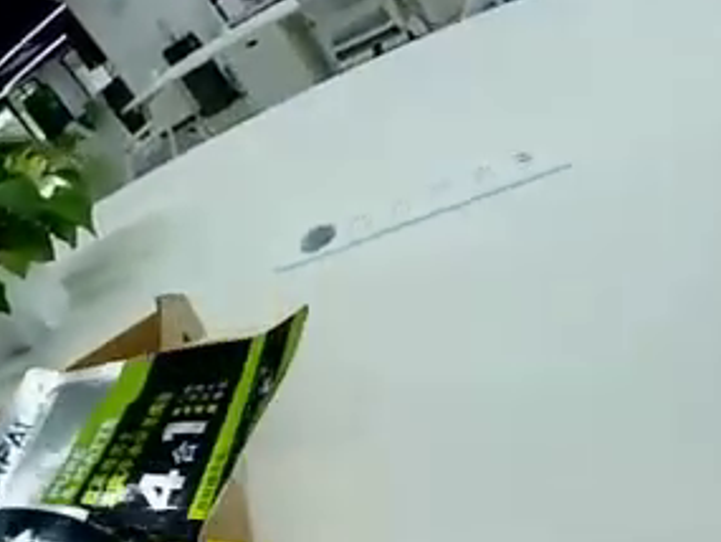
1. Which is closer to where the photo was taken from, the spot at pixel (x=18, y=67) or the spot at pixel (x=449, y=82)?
Pretty sure it's the spot at pixel (x=449, y=82).
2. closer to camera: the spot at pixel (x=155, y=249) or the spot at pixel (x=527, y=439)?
The spot at pixel (x=527, y=439) is the nearer one.
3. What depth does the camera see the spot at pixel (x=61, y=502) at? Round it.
Maybe 14 cm.
